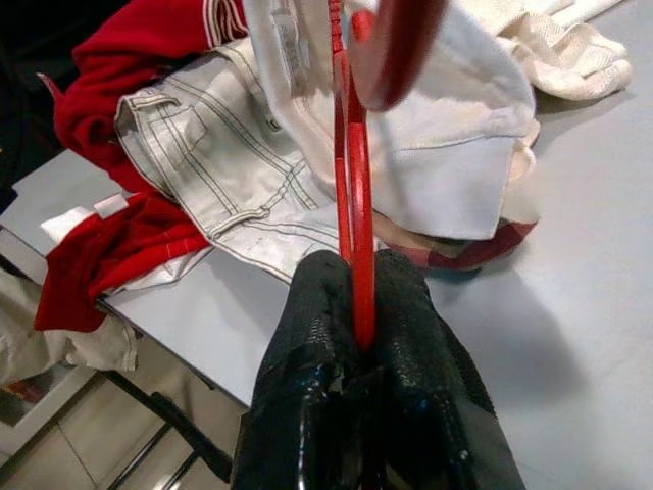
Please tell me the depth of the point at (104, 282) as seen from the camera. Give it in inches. about 13.8 inches
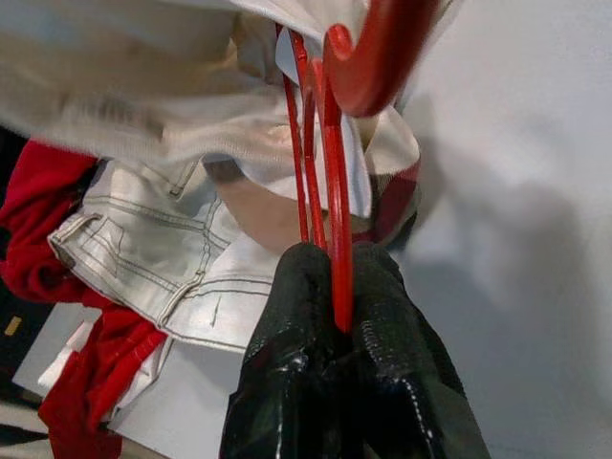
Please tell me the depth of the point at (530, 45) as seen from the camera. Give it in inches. about 7.9 inches
